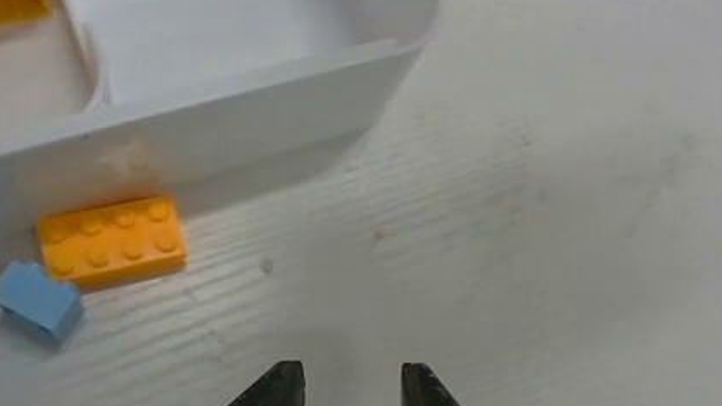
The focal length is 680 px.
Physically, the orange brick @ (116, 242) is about 31 mm in length.
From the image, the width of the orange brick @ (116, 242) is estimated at 18 mm.
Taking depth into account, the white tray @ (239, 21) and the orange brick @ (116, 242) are 75 mm apart.
